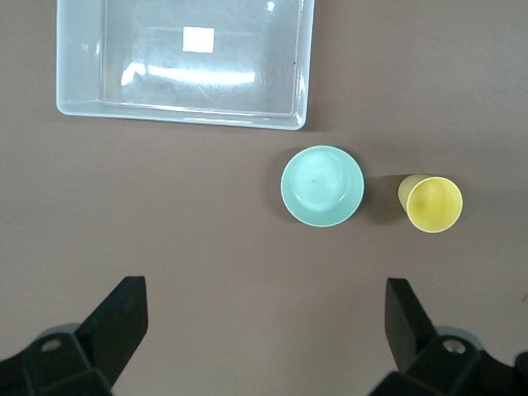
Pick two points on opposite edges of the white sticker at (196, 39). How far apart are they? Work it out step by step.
True span ≈ 4.4 cm
Edge pixels: (184, 38), (213, 41)
Span in the image = sqrt((213 - 184)^2 + (41 - 38)^2) = 29 px
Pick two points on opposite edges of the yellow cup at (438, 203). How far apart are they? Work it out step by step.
True span ≈ 8.2 cm
Edge pixels: (401, 203), (462, 203)
Span in the image = 462 - 401 = 61 px
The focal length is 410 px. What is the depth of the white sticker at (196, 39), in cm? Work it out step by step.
Depth = focal length * true span / span in the image = 410 * 4.4 / 29 = 62.2 cm
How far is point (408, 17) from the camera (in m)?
0.601
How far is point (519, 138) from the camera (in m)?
0.622
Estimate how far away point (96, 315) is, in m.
0.120
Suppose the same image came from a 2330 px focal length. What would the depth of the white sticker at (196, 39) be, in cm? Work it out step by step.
Depth = focal length * true span / span in the image = 2330 * 4.4 / 29 = 353.5 cm
